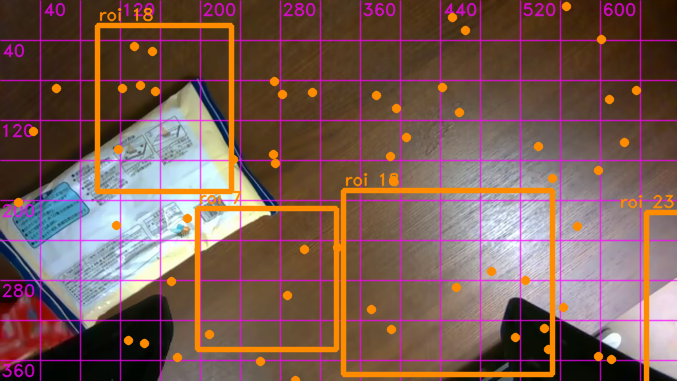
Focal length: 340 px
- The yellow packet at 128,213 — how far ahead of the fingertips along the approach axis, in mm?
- 191 millimetres.
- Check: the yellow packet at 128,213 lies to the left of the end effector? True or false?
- True.
